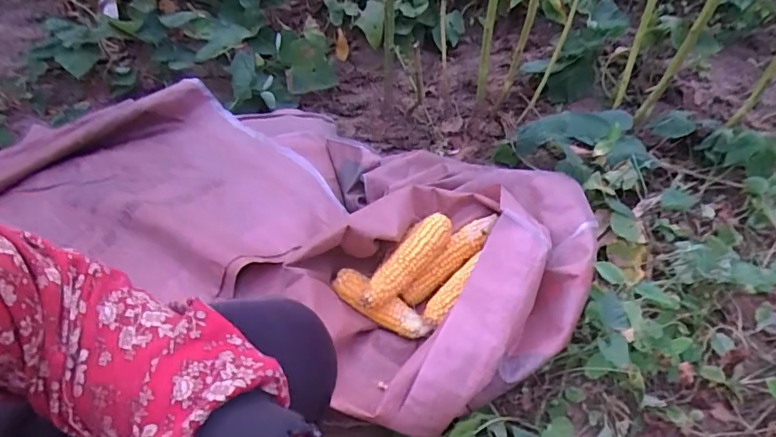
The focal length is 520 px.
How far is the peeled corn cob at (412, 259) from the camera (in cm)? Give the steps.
Opposite edges: (448, 217), (363, 303)
Actual size: about 17.7 cm
Size in the image = sqrt((448 - 363)^2 + (303 - 217)^2) = 121 px
Depth = focal length * actual size / size in the image = 520 * 17.7 / 121 = 76.1 cm
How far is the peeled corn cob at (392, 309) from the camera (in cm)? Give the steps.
Opposite edges: (337, 273), (429, 333)
Actual size: about 16.0 cm
Size in the image = sqrt((429 - 337)^2 + (333 - 273)^2) = 110 px
Depth = focal length * actual size / size in the image = 520 * 16.0 / 110 = 75.6 cm
